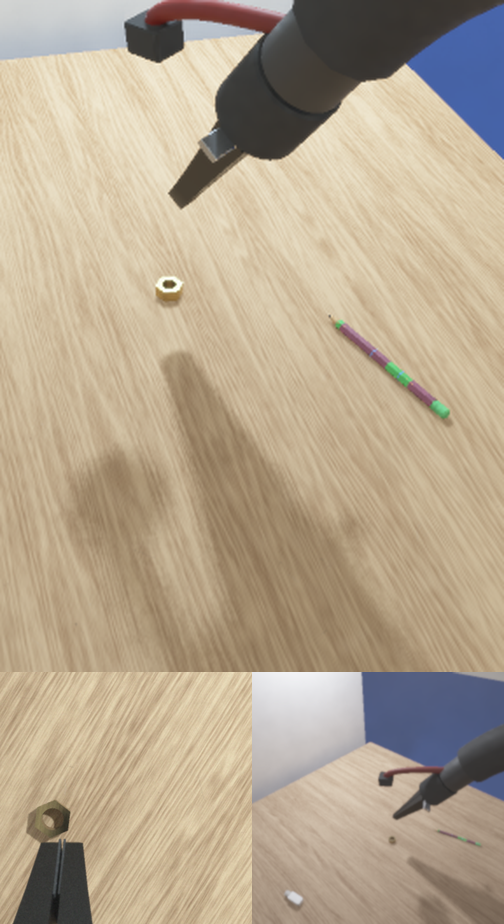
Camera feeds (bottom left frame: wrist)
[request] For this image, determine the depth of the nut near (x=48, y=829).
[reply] 185 millimeters
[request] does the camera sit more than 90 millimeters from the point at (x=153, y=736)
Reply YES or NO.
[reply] YES
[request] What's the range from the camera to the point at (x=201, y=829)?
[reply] 211 millimeters
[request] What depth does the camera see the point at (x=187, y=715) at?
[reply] 207 millimeters
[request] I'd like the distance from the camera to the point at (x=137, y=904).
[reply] 206 millimeters
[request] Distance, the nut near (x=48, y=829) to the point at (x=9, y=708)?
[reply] 75 millimeters
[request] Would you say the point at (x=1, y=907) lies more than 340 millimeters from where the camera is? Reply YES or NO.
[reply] NO
